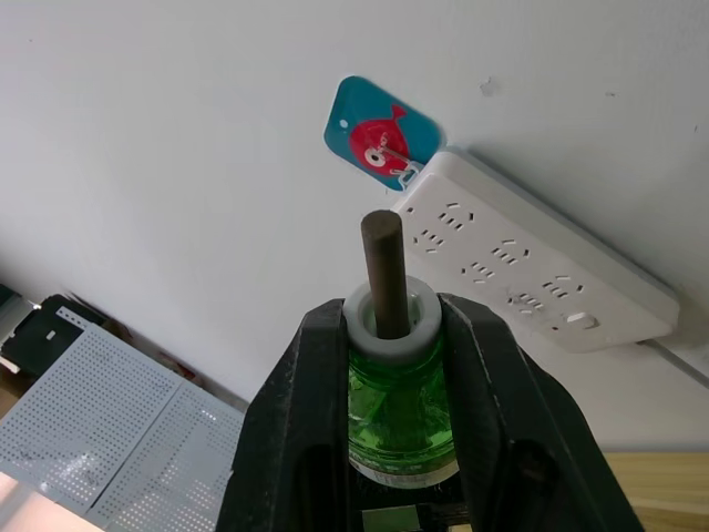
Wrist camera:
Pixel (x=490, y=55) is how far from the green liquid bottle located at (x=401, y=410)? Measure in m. 0.162 m
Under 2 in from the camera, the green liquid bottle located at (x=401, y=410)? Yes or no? No
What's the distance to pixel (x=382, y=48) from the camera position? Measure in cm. 20.9 cm
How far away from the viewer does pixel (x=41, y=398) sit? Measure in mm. 1101 mm
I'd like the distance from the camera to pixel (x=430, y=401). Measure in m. 0.092 m
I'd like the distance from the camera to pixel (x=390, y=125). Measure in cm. 24.1 cm
